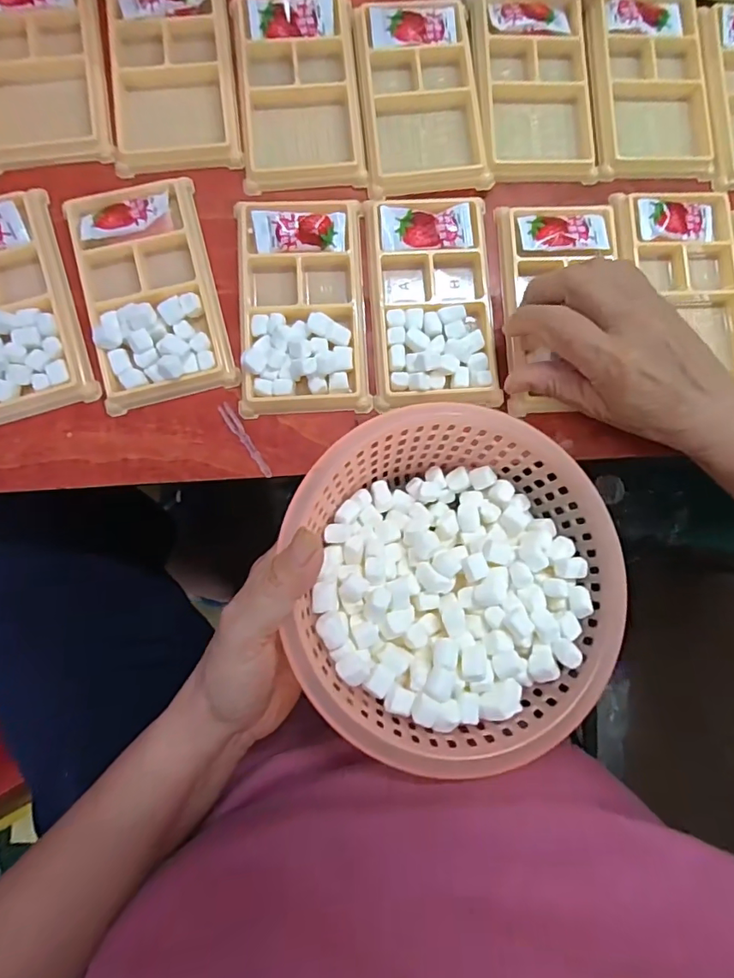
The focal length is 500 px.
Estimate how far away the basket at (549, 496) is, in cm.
26.8
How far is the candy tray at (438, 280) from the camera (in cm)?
31.4
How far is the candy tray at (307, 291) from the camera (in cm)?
30.8
